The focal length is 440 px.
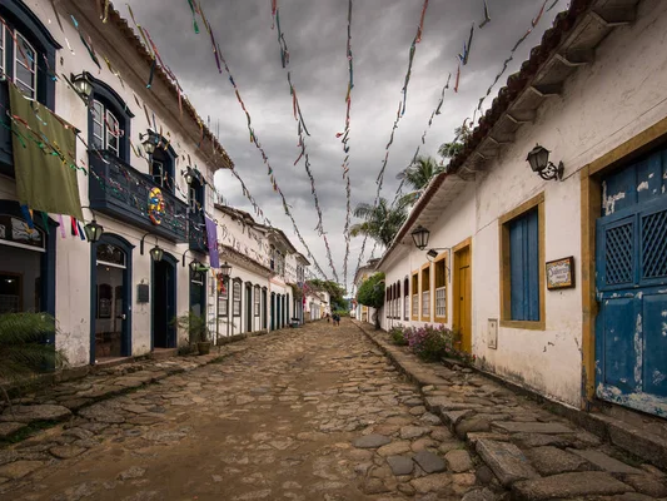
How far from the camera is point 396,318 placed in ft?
60.0

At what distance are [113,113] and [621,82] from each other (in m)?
8.47

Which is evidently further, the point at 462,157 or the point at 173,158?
the point at 173,158

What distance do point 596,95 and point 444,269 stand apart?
21.9ft

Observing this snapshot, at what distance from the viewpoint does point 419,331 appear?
9.38 metres

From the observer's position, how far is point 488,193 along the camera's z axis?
22.7ft

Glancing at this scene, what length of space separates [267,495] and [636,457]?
2603 mm

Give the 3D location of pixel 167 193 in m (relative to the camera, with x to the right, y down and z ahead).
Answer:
(-3.81, -1.30, 10.06)

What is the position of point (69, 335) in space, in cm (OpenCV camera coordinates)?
(-425, 136, 709)

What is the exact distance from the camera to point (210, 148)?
13.0 m

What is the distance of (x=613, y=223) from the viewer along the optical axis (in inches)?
149

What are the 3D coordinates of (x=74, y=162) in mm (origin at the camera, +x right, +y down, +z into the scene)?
(-3960, -1349, 6728)

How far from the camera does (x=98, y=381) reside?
6778 millimetres

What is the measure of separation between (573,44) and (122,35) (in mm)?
7375

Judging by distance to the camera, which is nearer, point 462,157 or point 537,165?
point 537,165

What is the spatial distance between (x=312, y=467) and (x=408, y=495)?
86 cm

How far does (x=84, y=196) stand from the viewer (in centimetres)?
743

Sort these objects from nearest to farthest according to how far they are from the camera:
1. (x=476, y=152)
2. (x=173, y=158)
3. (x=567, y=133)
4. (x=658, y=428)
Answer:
1. (x=658, y=428)
2. (x=567, y=133)
3. (x=476, y=152)
4. (x=173, y=158)

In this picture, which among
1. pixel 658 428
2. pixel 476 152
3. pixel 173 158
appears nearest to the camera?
pixel 658 428

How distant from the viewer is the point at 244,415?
519 cm

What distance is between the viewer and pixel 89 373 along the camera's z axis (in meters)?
7.39

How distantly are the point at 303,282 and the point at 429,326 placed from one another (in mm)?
32276
